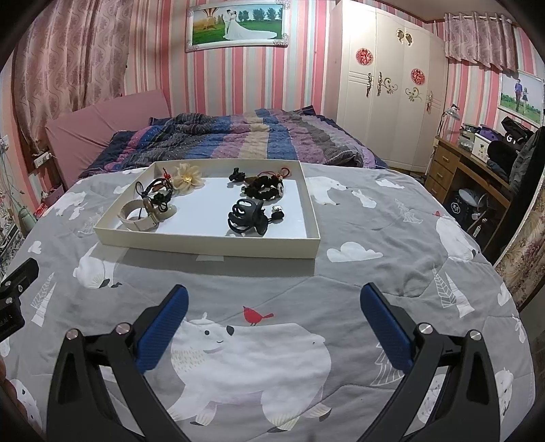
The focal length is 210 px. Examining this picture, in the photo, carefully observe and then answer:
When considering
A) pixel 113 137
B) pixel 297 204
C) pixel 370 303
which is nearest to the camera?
pixel 370 303

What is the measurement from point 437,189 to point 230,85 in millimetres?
2834

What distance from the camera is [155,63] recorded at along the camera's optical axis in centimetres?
191.6

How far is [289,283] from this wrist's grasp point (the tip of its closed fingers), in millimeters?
105

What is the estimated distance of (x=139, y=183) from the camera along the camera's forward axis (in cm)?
35.7

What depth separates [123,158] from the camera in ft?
3.931

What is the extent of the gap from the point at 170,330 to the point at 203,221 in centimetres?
23.9

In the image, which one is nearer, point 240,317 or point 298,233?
point 240,317

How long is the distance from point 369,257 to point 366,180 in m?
0.245

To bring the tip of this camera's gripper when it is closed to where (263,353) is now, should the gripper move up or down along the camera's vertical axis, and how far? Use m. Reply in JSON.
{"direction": "down", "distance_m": 0.081}

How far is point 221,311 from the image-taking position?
0.196m

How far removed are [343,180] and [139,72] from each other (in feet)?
9.158

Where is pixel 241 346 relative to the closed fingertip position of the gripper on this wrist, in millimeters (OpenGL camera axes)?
(-30, -77, -39)

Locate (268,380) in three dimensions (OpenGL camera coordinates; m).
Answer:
(-0.004, -0.135, -0.142)

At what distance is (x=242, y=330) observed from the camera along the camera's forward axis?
0.594 ft

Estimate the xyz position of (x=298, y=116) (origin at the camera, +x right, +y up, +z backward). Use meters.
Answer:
(0.289, 1.188, -2.110)

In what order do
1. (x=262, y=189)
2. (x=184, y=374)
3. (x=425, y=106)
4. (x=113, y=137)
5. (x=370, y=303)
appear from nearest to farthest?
(x=370, y=303) < (x=184, y=374) < (x=262, y=189) < (x=113, y=137) < (x=425, y=106)

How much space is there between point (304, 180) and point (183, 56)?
2986 mm

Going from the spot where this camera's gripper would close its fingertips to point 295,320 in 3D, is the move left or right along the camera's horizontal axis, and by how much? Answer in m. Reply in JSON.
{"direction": "right", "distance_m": 0.021}

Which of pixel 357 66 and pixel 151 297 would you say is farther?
pixel 357 66

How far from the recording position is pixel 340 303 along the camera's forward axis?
20.8cm

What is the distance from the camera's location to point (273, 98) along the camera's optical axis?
244.9cm

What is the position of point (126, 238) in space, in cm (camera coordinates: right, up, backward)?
(-20.2, -2.1, -23.9)

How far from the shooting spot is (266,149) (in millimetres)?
1183

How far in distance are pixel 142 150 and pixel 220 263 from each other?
153.5 centimetres

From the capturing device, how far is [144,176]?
375 millimetres

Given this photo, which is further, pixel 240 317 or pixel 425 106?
pixel 425 106
